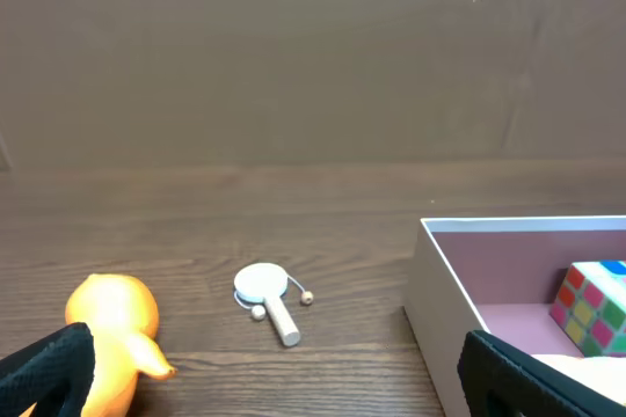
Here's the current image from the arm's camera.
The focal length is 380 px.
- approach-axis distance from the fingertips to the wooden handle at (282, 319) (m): 0.164
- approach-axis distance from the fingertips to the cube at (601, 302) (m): 0.142
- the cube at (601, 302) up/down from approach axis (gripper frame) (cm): 10.6 down
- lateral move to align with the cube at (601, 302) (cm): 23.1 right
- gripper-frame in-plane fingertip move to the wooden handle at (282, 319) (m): 0.001 right, 0.141 down
